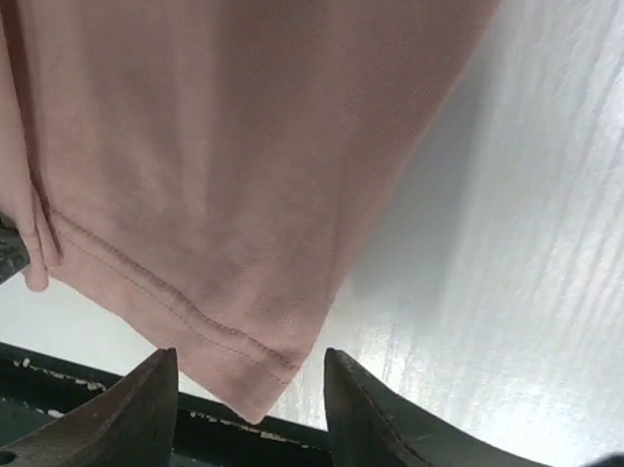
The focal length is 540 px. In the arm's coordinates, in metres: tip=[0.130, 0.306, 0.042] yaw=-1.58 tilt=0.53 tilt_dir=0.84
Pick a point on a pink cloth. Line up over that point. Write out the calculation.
Pink cloth: pixel (191, 142)
Spot straight below the gripper: (274, 313)
Gap right in the image ≈ -0.025 m
Gap up in the image ≈ 0.052 m
Image right, in the arm's axes = (cos(yaw), sin(yaw)) = (cos(-1.58), sin(-1.58)) = (-0.009, -1.000)
Image up, in the arm's axes = (-sin(yaw), cos(yaw)) = (1.000, -0.009)
Move = gap right × image right + gap up × image up = -0.025 × (-0.009, -1.000) + 0.052 × (1.000, -0.009) = (0.052, 0.025) m
Goal = tip + move = (0.130, 0.306) + (0.052, 0.025) = (0.182, 0.331) m
Length of the move = √(0.052² + 0.025²) = 0.058 m
Lined up before the move (within 0.02 m)? 0.058 ≥ 0.02, so no
